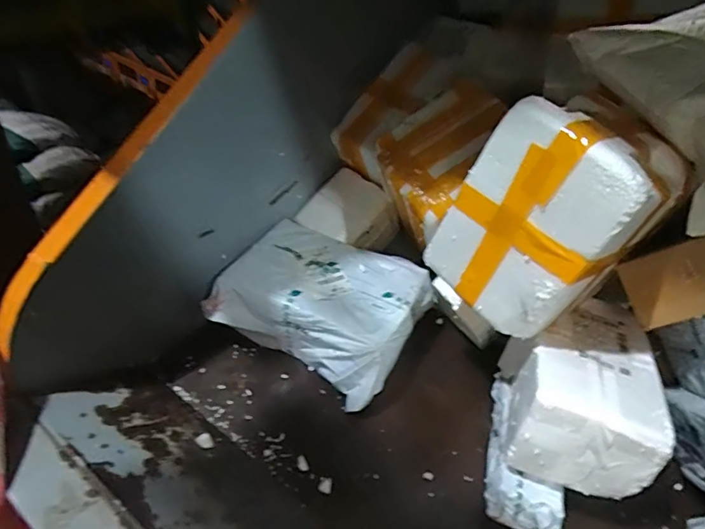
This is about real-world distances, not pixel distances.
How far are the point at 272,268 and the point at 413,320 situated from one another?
23.8 cm

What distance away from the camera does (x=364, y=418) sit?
73.5 centimetres

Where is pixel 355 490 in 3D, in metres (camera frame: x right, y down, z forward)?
(0.004, 0.304, 0.654)

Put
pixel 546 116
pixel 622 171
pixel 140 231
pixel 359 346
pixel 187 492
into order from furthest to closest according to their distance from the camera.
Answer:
pixel 359 346, pixel 140 231, pixel 187 492, pixel 546 116, pixel 622 171

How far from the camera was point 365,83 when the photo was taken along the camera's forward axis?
2.943 feet

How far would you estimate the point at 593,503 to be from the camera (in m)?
0.660

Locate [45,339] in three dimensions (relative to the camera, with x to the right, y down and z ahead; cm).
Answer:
(-39.7, 9.7, 62.8)

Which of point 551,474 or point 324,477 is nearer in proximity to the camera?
point 551,474

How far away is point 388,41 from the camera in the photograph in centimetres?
90.1

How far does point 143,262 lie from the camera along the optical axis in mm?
675

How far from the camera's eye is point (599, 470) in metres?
0.567

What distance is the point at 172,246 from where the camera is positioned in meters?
0.707

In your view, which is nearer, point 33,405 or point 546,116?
point 546,116

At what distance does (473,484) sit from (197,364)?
461 millimetres

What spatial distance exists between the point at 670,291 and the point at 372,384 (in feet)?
1.323

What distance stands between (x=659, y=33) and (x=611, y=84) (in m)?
0.073

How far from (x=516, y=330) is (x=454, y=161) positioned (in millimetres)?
270

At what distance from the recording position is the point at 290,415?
28.72 inches

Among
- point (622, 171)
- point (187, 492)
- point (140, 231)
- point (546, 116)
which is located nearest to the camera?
point (622, 171)

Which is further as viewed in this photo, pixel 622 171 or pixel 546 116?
pixel 546 116

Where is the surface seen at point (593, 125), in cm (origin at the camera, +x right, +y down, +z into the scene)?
(25.6, -14.8, 51.6)

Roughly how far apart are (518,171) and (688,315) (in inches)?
11.07

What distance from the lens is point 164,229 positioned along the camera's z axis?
26.55 inches
